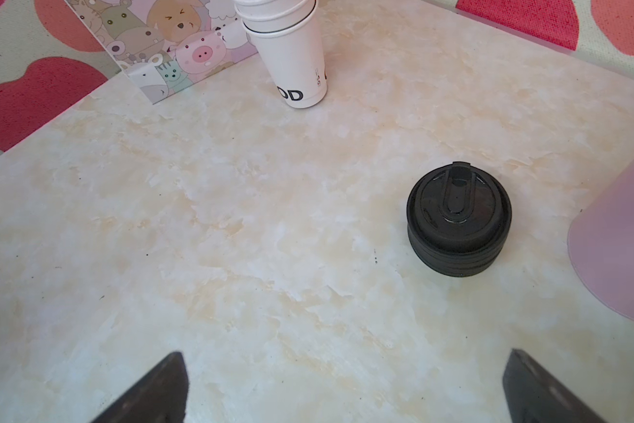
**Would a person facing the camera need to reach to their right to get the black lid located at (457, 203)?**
No.

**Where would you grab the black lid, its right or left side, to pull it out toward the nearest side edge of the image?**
Right.

